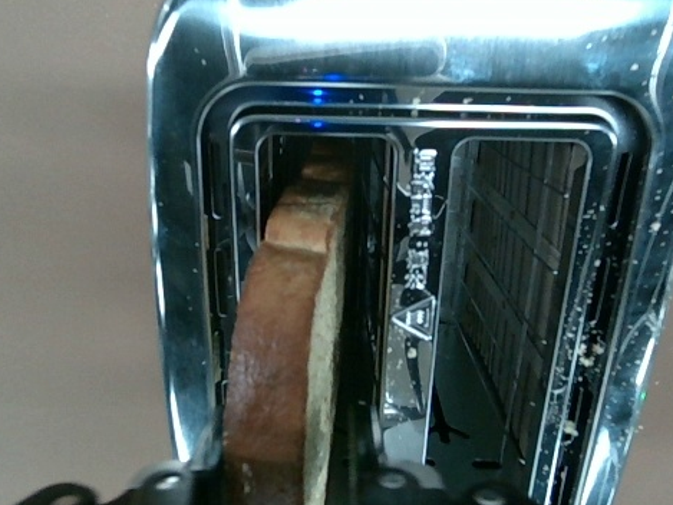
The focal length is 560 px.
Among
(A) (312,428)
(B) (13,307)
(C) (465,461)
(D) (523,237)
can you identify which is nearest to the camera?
(A) (312,428)

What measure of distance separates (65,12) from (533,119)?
272 mm

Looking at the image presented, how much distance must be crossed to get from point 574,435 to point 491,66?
0.119m

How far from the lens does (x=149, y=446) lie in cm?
40.8

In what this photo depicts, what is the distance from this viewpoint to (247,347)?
4.85 inches

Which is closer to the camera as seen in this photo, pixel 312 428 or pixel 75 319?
pixel 312 428

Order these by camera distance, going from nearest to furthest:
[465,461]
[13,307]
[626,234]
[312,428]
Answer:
[312,428] < [626,234] < [465,461] < [13,307]

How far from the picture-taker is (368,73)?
136 mm

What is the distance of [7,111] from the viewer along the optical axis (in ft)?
1.041

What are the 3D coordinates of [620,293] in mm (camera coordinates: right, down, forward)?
(81, 12, 160)

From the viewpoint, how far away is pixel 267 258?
0.450ft

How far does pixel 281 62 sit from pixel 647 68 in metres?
0.091

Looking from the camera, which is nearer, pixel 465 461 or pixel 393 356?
pixel 393 356

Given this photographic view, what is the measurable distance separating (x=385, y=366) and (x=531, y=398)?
5.3cm

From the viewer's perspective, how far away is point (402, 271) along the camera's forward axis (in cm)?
15.7

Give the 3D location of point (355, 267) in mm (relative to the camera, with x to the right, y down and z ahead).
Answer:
(6, 5, 179)

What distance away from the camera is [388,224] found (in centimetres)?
15.5

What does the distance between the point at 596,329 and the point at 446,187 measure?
64 mm

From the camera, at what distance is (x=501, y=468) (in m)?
0.210

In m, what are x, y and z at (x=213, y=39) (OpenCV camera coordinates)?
(-0.030, -0.052, 0.133)

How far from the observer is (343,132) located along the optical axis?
5.69 inches

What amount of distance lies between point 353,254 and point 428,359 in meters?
0.040

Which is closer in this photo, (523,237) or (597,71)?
(597,71)
